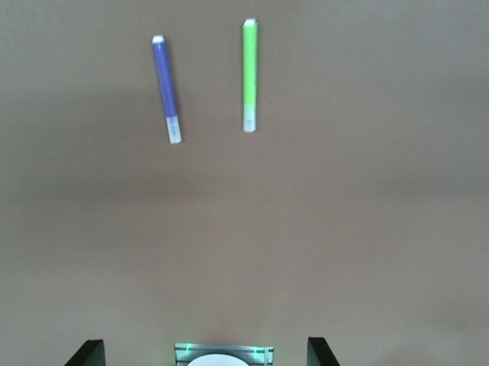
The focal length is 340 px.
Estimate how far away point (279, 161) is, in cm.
48.5
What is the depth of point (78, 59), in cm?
43.5
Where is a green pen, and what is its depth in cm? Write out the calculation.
Location: (251, 26)
Edges: (249, 18), (249, 131)
Size in the image = 131 - 18 = 113 px
Actual size: about 13.4 cm
Distance from the camera = focal length * actual size / size in the image = 340 * 13.4 / 113 = 40.3 cm
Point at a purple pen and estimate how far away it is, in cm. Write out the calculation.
Location: (159, 43)
Edges: (157, 35), (176, 143)
Size in the image = sqrt((176 - 157)^2 + (143 - 35)^2) = 110 px
Actual size: about 13.5 cm
Distance from the camera = focal length * actual size / size in the image = 340 * 13.5 / 110 = 41.7 cm
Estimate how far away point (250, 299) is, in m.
0.606
